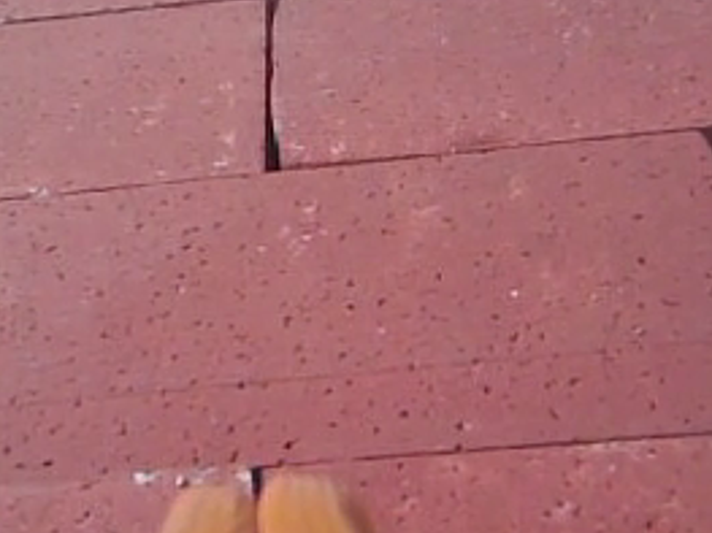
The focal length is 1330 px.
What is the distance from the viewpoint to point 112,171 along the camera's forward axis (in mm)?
396

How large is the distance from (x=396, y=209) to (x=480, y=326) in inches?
2.14

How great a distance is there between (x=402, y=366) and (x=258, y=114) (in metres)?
0.127

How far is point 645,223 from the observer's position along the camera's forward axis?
0.352 meters

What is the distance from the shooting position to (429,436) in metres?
0.297

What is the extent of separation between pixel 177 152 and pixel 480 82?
0.318 feet

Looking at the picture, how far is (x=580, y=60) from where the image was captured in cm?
42.2

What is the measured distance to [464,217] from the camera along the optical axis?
36.1 cm

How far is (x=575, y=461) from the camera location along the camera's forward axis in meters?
0.287

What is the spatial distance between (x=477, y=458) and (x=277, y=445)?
0.146 feet

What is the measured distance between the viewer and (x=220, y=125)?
16.19 inches

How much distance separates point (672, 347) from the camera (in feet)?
1.029

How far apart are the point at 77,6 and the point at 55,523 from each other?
25.7 centimetres

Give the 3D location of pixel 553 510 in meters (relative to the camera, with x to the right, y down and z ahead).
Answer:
(0.040, 0.050, 0.278)

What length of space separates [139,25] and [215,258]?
0.482 feet

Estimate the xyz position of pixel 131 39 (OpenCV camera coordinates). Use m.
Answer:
(-0.079, -0.080, 0.463)

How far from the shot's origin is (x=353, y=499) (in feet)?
0.929

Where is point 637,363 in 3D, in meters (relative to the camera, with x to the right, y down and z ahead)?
(0.064, 0.022, 0.311)
